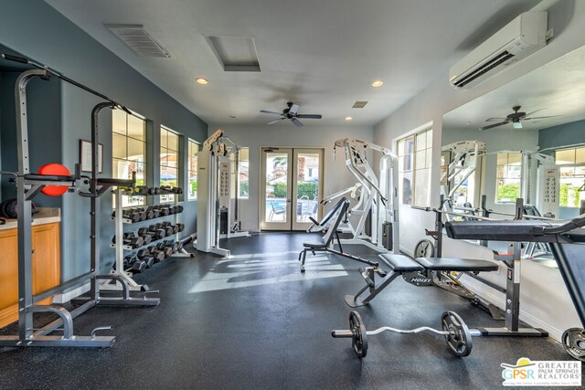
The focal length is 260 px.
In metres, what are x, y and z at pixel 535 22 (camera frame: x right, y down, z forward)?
(1.94, -1.38, 2.05)

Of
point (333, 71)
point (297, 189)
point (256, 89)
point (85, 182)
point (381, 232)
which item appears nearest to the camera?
point (85, 182)

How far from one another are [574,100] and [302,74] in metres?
2.81

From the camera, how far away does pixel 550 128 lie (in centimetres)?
230

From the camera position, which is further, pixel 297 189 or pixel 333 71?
pixel 297 189

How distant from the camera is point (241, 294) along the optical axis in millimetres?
2920

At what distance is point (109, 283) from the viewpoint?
3.05 metres

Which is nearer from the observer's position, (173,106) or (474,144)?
(474,144)

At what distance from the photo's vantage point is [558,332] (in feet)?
6.80

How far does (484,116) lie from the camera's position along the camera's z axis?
9.59 ft

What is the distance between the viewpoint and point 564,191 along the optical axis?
7.08 ft

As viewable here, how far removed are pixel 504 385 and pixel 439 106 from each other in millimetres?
3271

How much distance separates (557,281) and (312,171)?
536cm

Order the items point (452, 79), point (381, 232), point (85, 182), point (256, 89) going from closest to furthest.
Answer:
point (85, 182)
point (452, 79)
point (256, 89)
point (381, 232)

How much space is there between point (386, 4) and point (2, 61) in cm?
342

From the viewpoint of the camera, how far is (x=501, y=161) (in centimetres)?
277

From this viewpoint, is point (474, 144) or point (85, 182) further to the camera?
point (474, 144)

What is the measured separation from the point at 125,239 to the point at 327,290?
8.32 ft

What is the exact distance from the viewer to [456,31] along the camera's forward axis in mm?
2545

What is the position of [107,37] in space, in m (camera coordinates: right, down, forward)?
(-2.04, -1.73, 2.83)

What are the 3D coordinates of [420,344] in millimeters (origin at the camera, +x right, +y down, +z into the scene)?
(1004, 1171, 2006)

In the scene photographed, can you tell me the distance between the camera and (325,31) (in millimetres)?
2602

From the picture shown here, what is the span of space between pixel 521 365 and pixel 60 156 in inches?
168
